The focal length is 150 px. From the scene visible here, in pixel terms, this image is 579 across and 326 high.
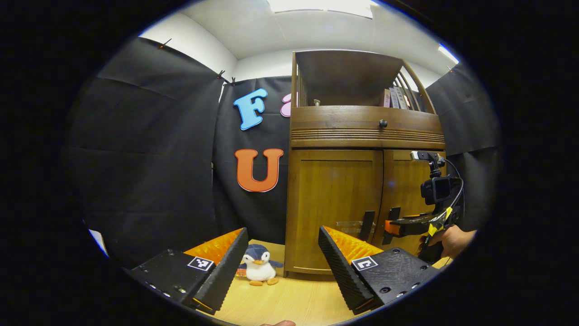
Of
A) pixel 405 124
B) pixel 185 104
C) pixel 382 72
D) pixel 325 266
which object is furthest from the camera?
pixel 185 104

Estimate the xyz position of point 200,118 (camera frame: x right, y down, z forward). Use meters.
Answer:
(-0.528, -0.320, 0.721)

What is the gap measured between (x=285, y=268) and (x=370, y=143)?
54.6cm

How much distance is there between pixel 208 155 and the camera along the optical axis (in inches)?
30.35

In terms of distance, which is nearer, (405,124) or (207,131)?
(405,124)

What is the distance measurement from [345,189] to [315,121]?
233 millimetres

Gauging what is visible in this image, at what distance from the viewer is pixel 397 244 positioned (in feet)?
1.004

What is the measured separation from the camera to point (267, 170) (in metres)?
0.866

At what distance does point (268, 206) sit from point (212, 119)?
0.718m

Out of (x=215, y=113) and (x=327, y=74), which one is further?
(x=215, y=113)

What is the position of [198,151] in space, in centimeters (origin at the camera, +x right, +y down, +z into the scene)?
(-51.1, -9.1, 71.6)

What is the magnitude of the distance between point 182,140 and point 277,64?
4.332 ft

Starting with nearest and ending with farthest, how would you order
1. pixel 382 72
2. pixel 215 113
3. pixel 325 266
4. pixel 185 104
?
pixel 325 266 < pixel 382 72 < pixel 185 104 < pixel 215 113

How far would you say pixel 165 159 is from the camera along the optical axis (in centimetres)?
54.3

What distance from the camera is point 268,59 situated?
1.247 metres

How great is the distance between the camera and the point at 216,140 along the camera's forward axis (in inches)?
33.82

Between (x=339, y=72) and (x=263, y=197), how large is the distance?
921 mm

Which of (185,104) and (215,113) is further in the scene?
(215,113)

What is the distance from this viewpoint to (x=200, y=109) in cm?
71.6

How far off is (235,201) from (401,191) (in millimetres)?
872

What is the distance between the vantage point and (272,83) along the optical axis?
949mm

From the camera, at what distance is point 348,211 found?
1.181 feet

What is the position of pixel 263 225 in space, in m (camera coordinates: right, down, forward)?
(-0.154, 0.440, 0.851)
